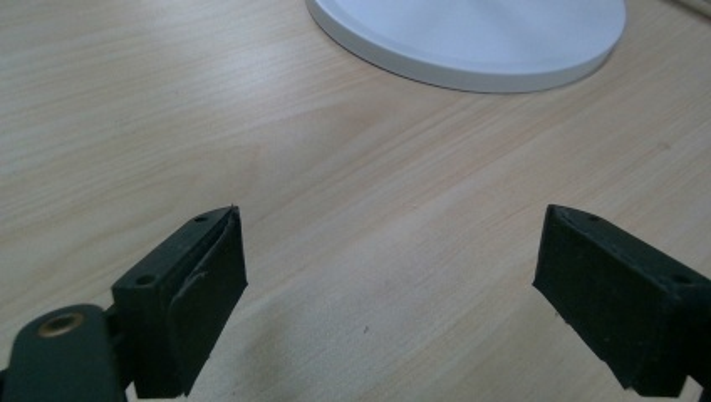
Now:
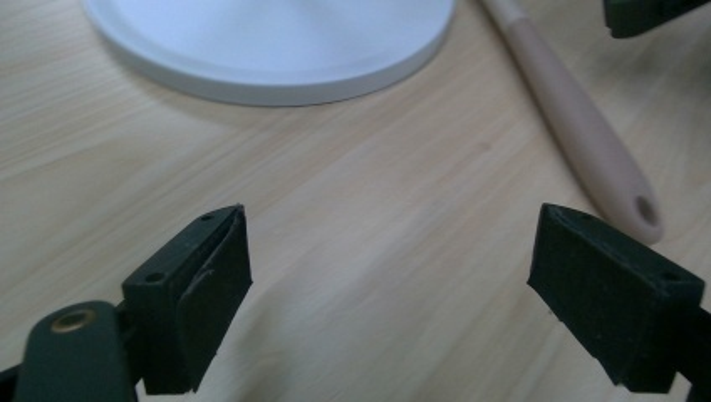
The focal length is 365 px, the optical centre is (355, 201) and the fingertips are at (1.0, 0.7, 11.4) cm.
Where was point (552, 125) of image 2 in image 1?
out of view
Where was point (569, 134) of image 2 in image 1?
out of view
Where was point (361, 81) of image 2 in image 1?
[546, 76]
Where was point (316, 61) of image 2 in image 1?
[501, 55]
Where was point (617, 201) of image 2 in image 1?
out of view
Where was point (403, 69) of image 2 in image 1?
[577, 72]
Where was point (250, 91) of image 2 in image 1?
[453, 75]
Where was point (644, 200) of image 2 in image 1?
out of view
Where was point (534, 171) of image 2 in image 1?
out of view
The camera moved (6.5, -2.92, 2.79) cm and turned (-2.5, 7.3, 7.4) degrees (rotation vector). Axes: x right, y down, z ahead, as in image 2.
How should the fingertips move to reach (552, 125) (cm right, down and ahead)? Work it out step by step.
Same point in image 1: out of view, so can't triangulate
Estimated depth ≈ 17.9 cm
Right of the camera = (x - centre x) · depth / focal length = (552 - 355) · 17.9 / 365 = 9.7 cm
Down from the camera = (y - centre y) · depth / focal length = (125 - 201) · 17.9 / 365 = -3.7 cm
Offset = (right, down, depth) - fingertips = (9.7, -3.7, 17.9) - (1.0, 0.7, 11.4) = (8.7, -4.4, 6.5) cm
Between the fingers? no
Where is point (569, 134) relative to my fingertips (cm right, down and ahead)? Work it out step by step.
Same point in image 1: out of view, so can't triangulate
Estimated depth ≈ 17.0 cm
Right of the camera = (x - centre x) · depth / focal length = (569 - 355) · 17.0 / 365 = 10.0 cm
Down from the camera = (y - centre y) · depth / focal length = (134 - 201) · 17.0 / 365 = -3.1 cm
Offset = (right, down, depth) - fingertips = (10.0, -3.1, 17.0) - (1.0, 0.7, 11.4) = (9.0, -3.8, 5.6) cm
Between the fingers? no
